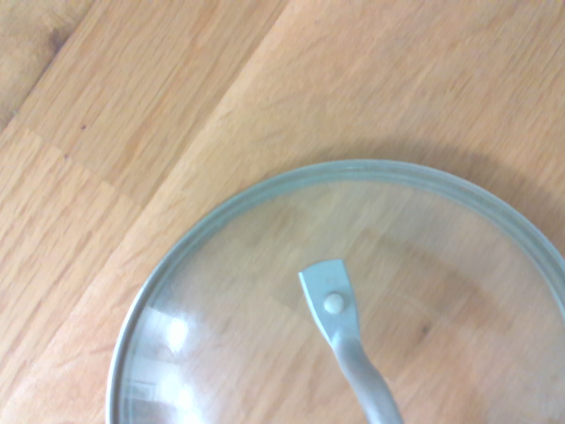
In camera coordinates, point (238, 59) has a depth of 17.6 cm.
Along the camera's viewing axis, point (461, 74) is 17.7 cm out.
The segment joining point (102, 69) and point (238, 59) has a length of 4.4 cm.
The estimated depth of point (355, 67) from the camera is 17.6 cm.
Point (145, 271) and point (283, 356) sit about 5.3 cm from each other.
